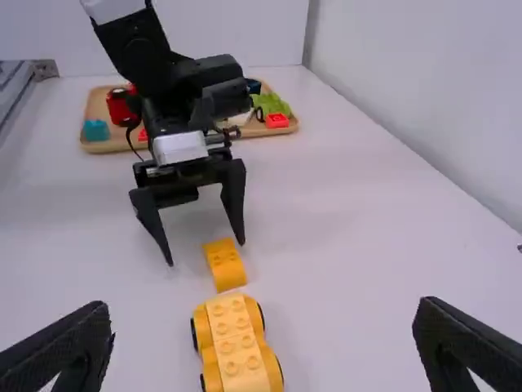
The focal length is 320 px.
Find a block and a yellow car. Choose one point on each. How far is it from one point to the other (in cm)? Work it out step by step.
Block: pixel (223, 260), depth ~ 32.7 cm
Yellow car: pixel (227, 324), depth ~ 25.0 cm
Gap across the image ~ 3.7 cm
Depth gap = 32.7 - 25.0 = 7.7 cm
Straight-line distance = sqrt(gap across the image**2 + depth gap**2) = sqrt(3.7**2 + 7.7**2) = 8.5 cm
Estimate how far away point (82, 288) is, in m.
0.32
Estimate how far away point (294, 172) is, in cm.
49.4
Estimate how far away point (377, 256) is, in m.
0.37
